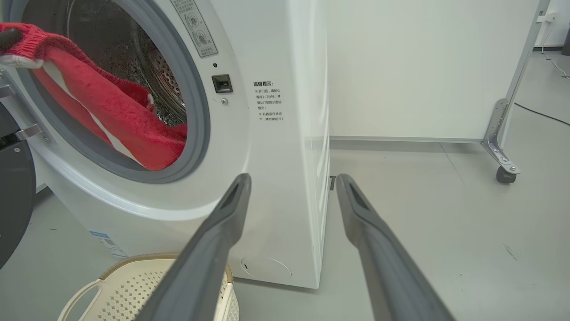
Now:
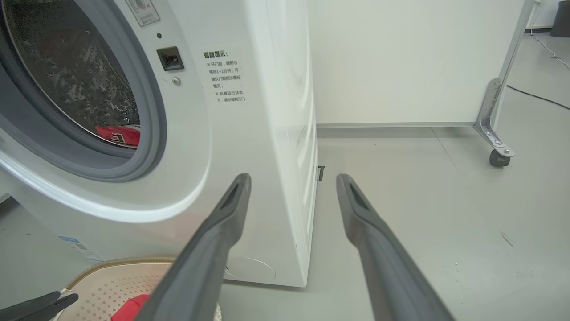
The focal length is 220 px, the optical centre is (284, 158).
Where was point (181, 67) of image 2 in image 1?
[230, 90]
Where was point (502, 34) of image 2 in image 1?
[508, 57]
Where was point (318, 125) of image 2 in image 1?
[331, 136]
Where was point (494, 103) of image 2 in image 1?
[501, 121]
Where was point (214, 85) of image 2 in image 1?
[259, 107]
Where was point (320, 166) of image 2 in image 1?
[332, 177]
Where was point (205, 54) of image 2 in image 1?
[255, 83]
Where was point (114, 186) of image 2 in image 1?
[152, 186]
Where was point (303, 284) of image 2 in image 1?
[316, 286]
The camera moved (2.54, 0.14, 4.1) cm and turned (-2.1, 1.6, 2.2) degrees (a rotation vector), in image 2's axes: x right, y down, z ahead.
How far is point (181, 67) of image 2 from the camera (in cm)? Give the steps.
Same point in image 1: (230, 90)
Lens distortion: small
With the camera's turn undone = (230, 90) rotated by (2.1, -1.6, -2.2) degrees = (220, 83)
Shift in x = 220 - 181 = 39 px
Pixels from centre = 220 - 284 = -64 px
Depth = (focal length * move right - pixels from centre * move ahead) / shift = (220 * 2.54 - (-64) * 4.1) / 39 = (558.8 - (-262.4)) / 39 = 821.2 / 39 = 21.1 cm
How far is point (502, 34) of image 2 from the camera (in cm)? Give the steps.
Same point in image 1: (508, 57)
Lens distortion: too large to triangulate
Depth: about 56.0 cm
